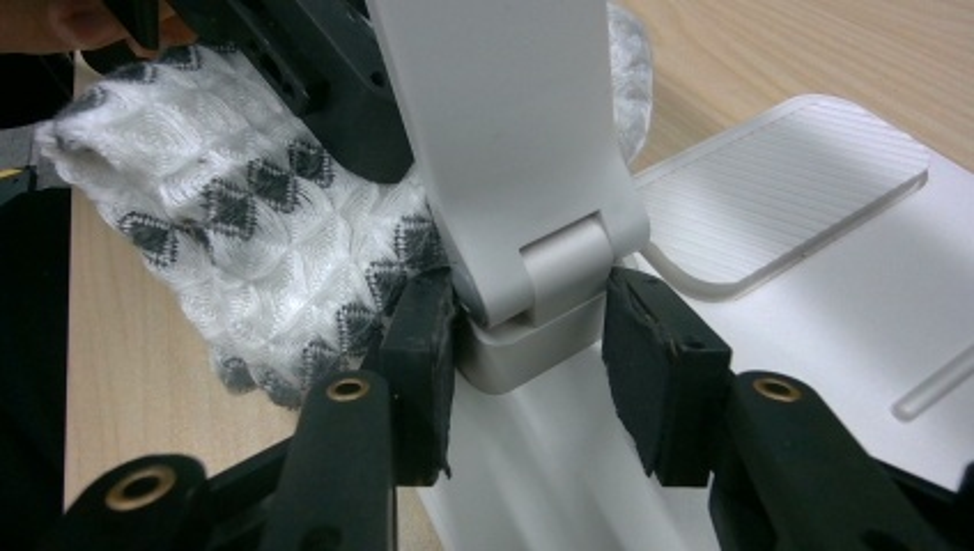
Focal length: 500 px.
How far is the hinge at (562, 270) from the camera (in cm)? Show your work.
Actual size ≈ 1.6 cm
Edges: (531, 286), (609, 247)
Apparent size = √((609 - 531)² + (286 - 247)²) = 87 px
Depth = focal length · actual size / apparent size = 500 · 1.6 / 87 = 9.2 cm
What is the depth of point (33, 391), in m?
0.197
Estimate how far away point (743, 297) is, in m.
0.117
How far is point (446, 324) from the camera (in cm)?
7.9
